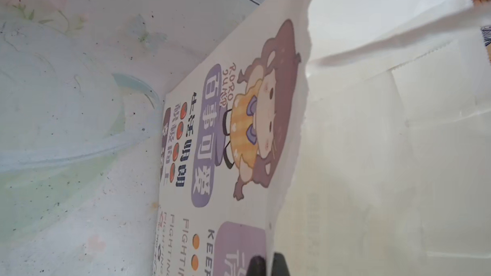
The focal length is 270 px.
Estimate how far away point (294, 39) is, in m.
0.11
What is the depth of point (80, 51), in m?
0.29
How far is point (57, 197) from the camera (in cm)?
25.4
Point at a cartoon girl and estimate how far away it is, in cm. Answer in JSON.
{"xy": [260, 112], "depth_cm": 12.3}
